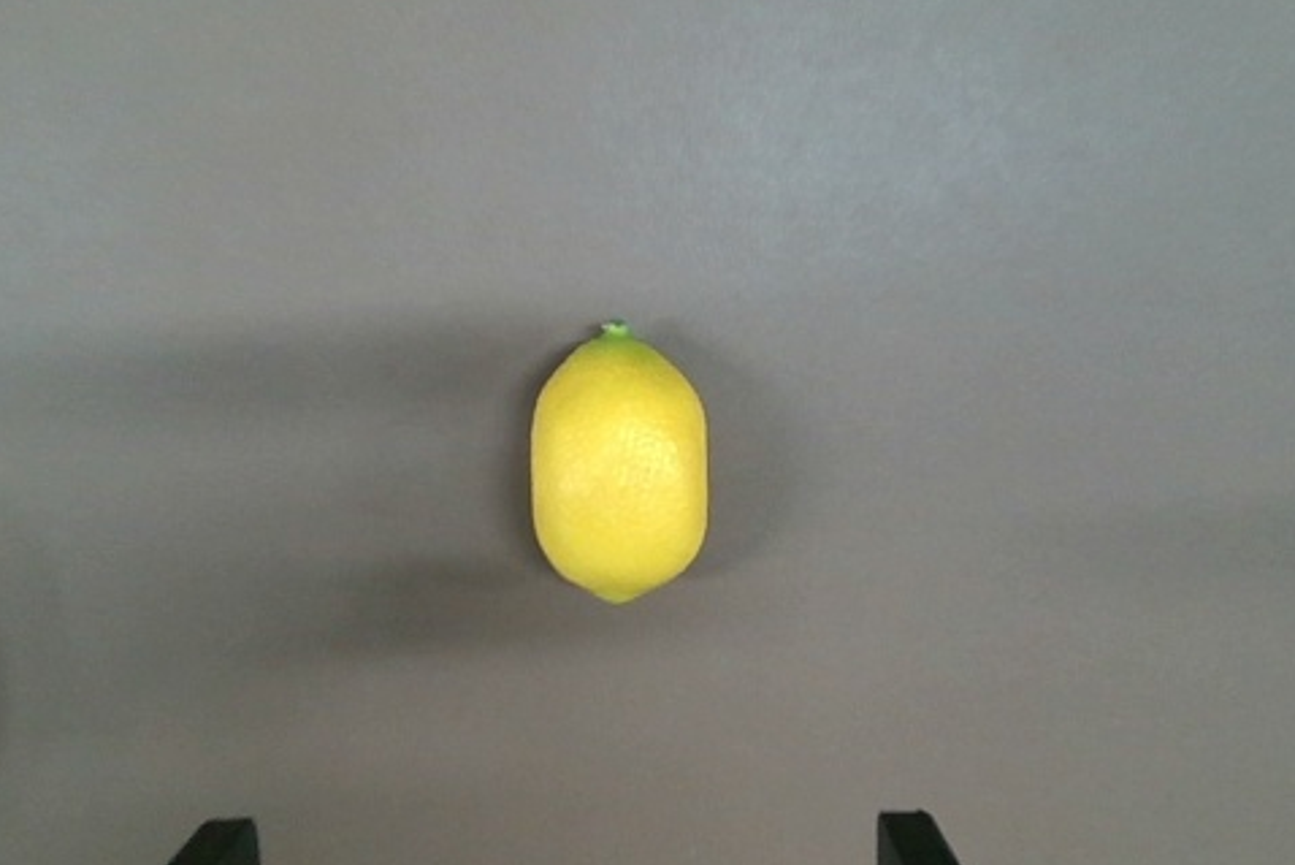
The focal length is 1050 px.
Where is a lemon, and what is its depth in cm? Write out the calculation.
Position in the image: (621, 470)
Endpoints: (619, 324), (619, 603)
Span in pixels = 603 - 324 = 279 px
Physical span ≈ 9.5 cm
Depth = focal length × physical span / span in pixels = 1050 × 9.5 / 279 = 35.8 cm
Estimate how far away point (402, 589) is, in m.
0.397
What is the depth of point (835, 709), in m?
0.405
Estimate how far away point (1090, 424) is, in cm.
38.1
